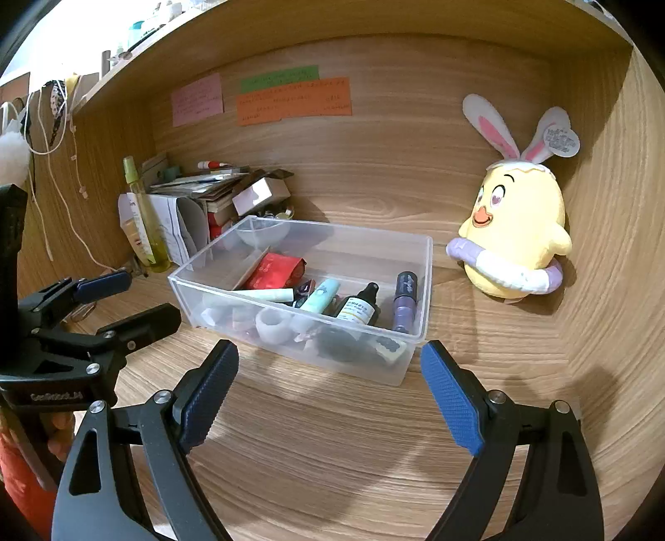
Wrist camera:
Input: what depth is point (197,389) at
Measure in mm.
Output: It's 74 mm away.
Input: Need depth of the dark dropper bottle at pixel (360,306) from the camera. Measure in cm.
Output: It's roughly 24.1 cm from the lens.
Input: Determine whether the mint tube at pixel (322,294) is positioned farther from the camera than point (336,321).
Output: Yes.
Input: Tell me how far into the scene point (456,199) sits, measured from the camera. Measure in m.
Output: Looks like 0.360 m.
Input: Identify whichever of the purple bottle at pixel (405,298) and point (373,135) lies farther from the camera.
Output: Point (373,135), I'd say.
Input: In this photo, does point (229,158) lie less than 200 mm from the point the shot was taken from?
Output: No.
